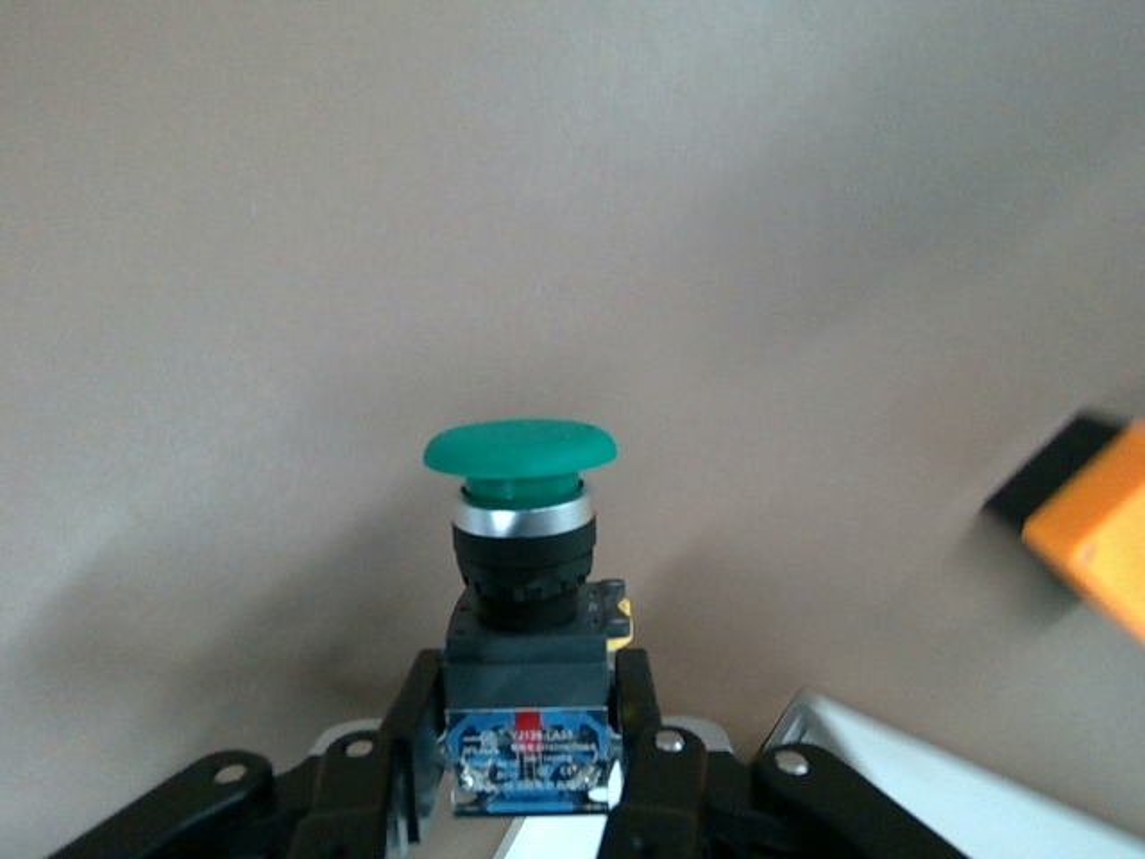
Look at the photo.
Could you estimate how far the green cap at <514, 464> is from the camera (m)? 0.129 m
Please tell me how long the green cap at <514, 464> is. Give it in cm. 3.6 cm
